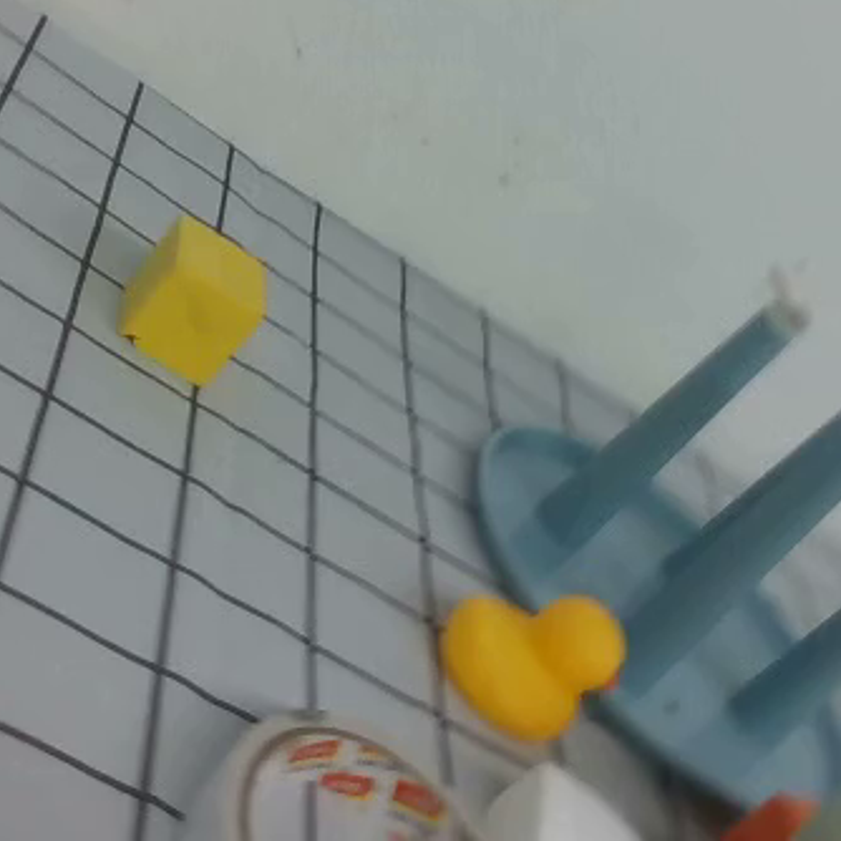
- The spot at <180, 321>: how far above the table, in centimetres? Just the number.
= 1.9
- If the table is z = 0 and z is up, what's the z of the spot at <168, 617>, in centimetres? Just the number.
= 0.0
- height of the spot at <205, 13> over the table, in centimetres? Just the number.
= 4.0
